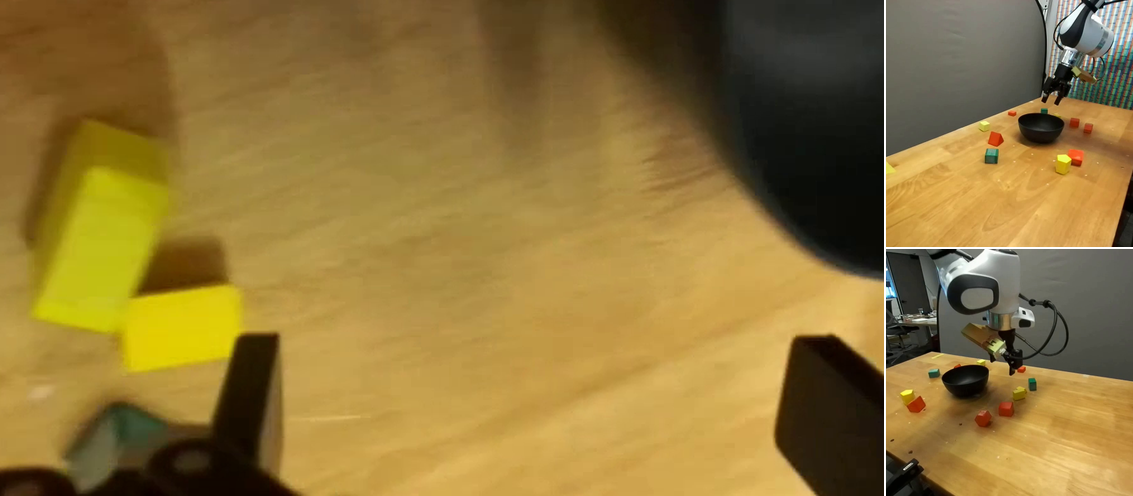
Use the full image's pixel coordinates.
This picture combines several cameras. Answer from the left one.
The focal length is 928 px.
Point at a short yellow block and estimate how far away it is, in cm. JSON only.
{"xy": [182, 327], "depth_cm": 22.3}
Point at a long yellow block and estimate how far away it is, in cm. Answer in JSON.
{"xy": [97, 230], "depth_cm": 19.8}
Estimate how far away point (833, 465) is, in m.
0.14
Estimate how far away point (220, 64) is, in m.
0.21
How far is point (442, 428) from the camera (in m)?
0.29
